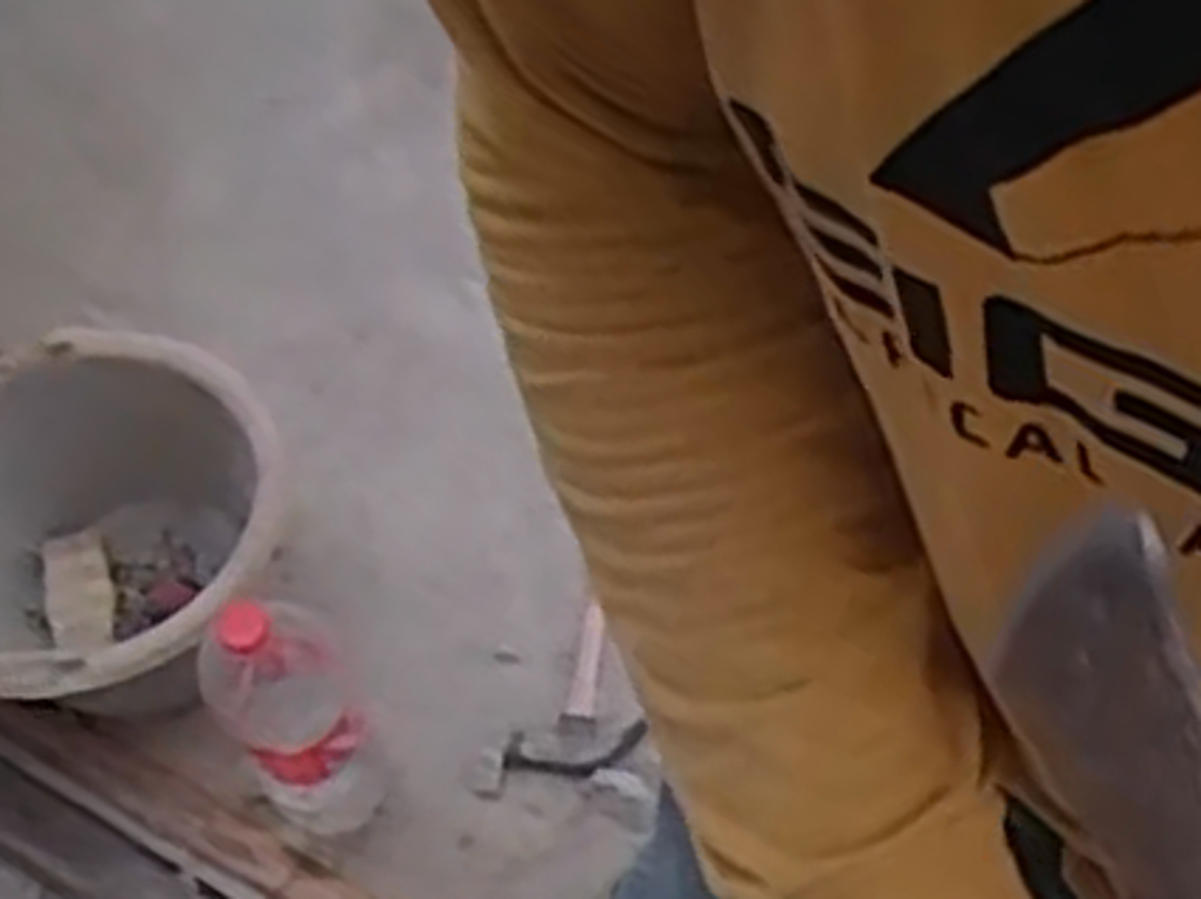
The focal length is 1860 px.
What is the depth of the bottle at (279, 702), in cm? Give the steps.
Edge pixels: (225, 606), (368, 821)
Physical span ≈ 17.8 cm
Apparent span = √((368 - 225)² + (821 - 606)²) = 258 px
Depth = focal length · physical span / apparent span = 1860 · 17.8 / 258 = 128.3 cm
